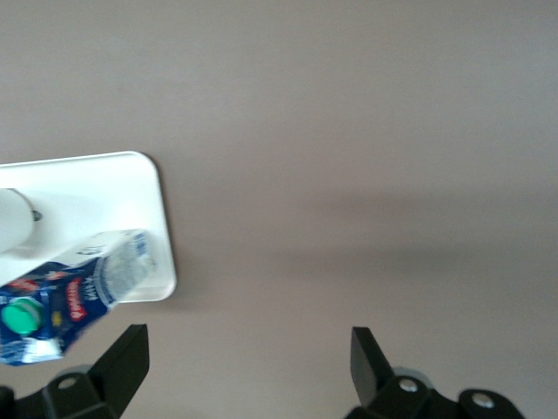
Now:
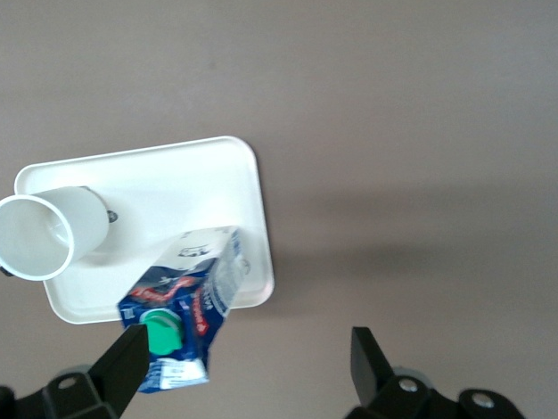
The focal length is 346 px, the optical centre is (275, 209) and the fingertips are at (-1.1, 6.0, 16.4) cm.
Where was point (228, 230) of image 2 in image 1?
[131, 233]
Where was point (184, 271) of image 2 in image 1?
[68, 267]
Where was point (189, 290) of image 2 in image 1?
[51, 282]
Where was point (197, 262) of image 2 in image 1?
[84, 260]
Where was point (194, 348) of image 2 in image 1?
[51, 330]
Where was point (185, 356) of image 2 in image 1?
[41, 336]
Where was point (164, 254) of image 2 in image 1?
[66, 251]
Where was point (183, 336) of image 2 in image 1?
[40, 320]
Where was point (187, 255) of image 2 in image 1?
[84, 253]
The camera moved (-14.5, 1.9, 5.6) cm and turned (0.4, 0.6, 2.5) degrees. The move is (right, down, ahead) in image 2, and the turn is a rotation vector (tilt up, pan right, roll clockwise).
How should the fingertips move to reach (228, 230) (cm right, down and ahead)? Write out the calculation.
In image 1: (131, 233)
Lens distortion: small
With the camera's turn undone = (131, 233) rotated by (-0.4, -0.6, -2.5) degrees = (128, 242)
Disparity in x = 128 - 228 = -100 px
Pixels from centre = 128 - 275 = -147 px
Depth = (focal length * move right - pixels from centre * move ahead) / disparity = (346 * (-14.5) - (-147) * 5.6) / (-100) = (-5017 - (-823.2)) / (-100) = -4193.8 / (-100) = 41.9 cm
Right of the camera = (x - centre x) * depth / focal length = (228 - 275) * 41.9 / 346 = -5.7 cm
Down from the camera = (y - centre y) * depth / focal length = (230 - 209) * 41.9 / 346 = 2.5 cm
Offset = (right, down, depth) - fingertips = (-5.7, 2.5, 41.9) - (-1.1, 6.0, 16.4) = (-4.6, -3.5, 25.5) cm
Between the fingers? no
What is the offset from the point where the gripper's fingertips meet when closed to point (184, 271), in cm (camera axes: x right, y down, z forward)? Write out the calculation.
In image 1: (68, 267)
Lens distortion: small
With the camera's turn undone = (68, 267) rotated by (-0.4, -0.6, -2.5) degrees = (66, 279)
Disparity in x = 66 - 184 = -118 px
Pixels from centre = 66 - 275 = -209 px
Depth = (focal length * move right - pixels from centre * move ahead) / disparity = (346 * (-14.5) - (-209) * 5.6) / (-118) = (-5017 - (-1170.4)) / (-118) = -3846.6 / (-118) = 32.6 cm
Right of the camera = (x - centre x) * depth / focal length = (184 - 275) * 32.6 / 346 = -8.6 cm
Down from the camera = (y - centre y) * depth / focal length = (271 - 209) * 32.6 / 346 = 5.8 cm
Offset = (right, down, depth) - fingertips = (-8.6, 5.8, 32.6) - (-1.1, 6.0, 16.4) = (-7.5, -0.2, 16.2) cm
Between the fingers? no
